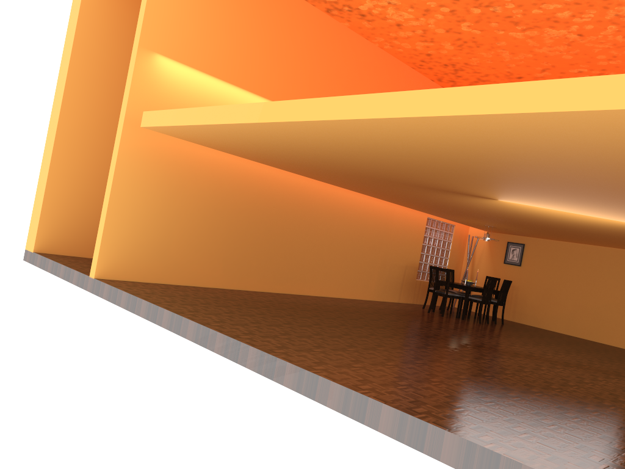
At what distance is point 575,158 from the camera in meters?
3.59

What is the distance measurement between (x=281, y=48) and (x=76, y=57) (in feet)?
9.37

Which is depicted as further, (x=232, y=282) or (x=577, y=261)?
(x=577, y=261)

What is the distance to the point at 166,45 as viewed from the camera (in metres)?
6.30

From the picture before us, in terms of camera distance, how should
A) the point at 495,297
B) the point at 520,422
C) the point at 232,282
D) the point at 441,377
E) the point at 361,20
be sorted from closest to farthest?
the point at 520,422 → the point at 441,377 → the point at 232,282 → the point at 361,20 → the point at 495,297

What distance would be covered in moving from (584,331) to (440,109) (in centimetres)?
828

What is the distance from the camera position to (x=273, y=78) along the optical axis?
7463 millimetres

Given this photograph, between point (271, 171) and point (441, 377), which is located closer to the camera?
point (441, 377)

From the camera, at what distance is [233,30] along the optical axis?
272 inches

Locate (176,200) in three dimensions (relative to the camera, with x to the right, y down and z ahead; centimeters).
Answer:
(-167, -42, 665)

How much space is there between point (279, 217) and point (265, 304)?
5.65ft

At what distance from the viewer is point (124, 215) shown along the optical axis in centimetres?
620

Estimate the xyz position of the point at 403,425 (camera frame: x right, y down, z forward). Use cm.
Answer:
(51, 108, 306)

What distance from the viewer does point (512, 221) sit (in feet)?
27.8

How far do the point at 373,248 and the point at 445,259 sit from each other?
245cm

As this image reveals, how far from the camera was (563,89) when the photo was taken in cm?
269

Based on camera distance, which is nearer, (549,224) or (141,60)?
(141,60)

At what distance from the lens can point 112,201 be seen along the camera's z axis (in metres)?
6.08

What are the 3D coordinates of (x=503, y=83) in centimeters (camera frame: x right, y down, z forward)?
(103, -81, 291)

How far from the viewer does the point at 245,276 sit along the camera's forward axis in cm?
755

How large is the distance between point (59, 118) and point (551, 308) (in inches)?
356

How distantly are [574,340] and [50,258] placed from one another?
832 centimetres

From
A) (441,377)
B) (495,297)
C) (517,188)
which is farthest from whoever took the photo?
(495,297)
